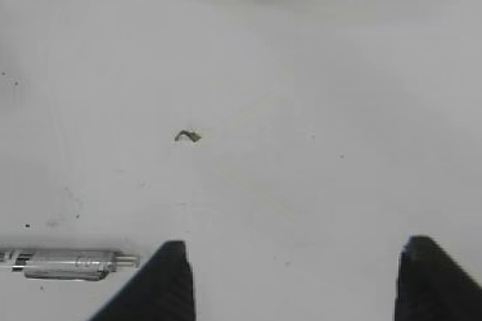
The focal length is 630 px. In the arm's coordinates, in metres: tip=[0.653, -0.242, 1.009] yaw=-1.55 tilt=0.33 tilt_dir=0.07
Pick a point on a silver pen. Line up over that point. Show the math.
Silver pen: pixel (90, 265)
Spot straight below the gripper: (288, 131)
Gap right in the image ~ -0.103 m
Gap up in the image ~ -0.069 m
Image right, in the arm's axes = (cos(yaw), sin(yaw)) = (cos(-1.55), sin(-1.55)) = (0.021, -1.000)
Image up, in the arm's axes = (-sin(yaw), cos(yaw)) = (1.000, 0.021)
Move = gap right * image right + gap up * image up = -0.103 * (0.021, -1.000) + (-0.069) * (1.000, 0.021) = (-0.071, 0.102) m
Target = tip + move = (0.653, -0.242) + (-0.071, 0.102) = (0.582, -0.140) m
Length of the move = sqrt((-0.071)**2 + 0.102**2) = 0.124 m
Lined up before moving (within 0.02 m)? 0.124 >= 0.02, so no
